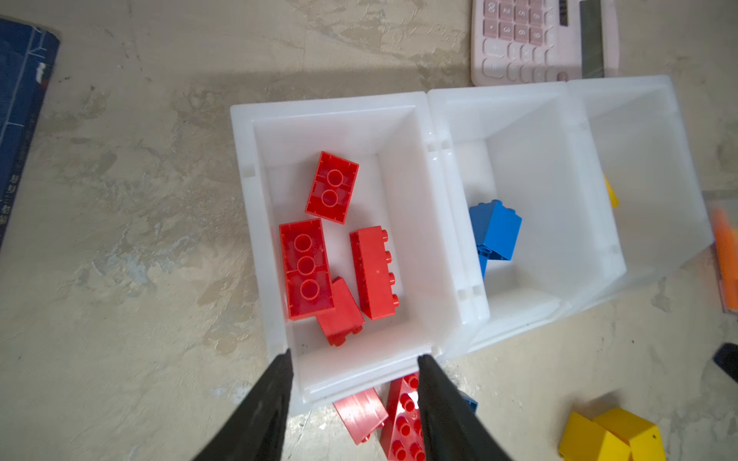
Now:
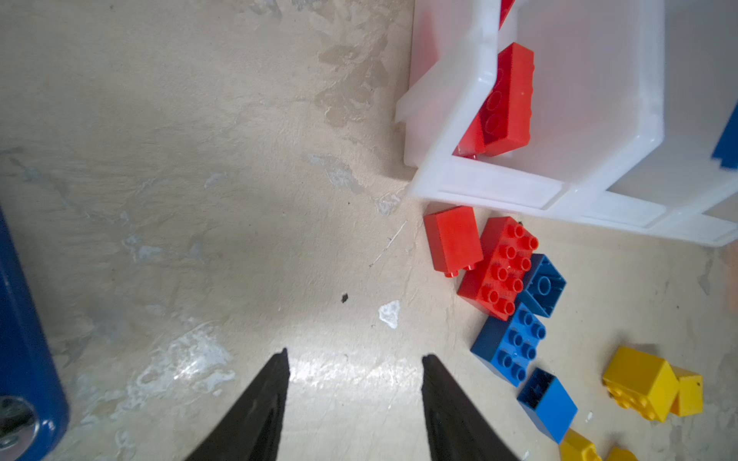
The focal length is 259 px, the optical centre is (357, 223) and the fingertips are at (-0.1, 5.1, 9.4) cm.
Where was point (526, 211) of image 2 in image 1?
[412, 369]
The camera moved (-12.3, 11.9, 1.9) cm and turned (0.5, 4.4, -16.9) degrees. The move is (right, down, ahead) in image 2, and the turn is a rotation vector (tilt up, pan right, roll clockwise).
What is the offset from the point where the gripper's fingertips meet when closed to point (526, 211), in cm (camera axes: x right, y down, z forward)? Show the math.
In image 1: (412, 369)
Lens distortion: small
Corrected for the turn = (412, 369) rotated by (-0.5, -4.4, 16.9) degrees = (347, 378)
Disparity in x = 347 - 526 = -179 px
Pixels from centre = 347 - 357 = -10 px
Depth = (focal length · move right - pixels from centre · move ahead) / disparity = (259 · (-12.3) - (-10) · 1.9) / (-179) = (-3185.7 - (-19)) / (-179) = -3166.7 / (-179) = 17.7 cm
Right of the camera = (x - centre x) · depth / focal length = (526 - 357) · 17.7 / 259 = 11.5 cm
Down from the camera = (y - centre y) · depth / focal length = (211 - 223) · 17.7 / 259 = -0.8 cm
Offset = (right, down, depth) - fingertips = (11.5, -0.8, 17.7) - (-0.1, 5.1, 9.4) = (11.6, -5.9, 8.3) cm
Between the fingers? no
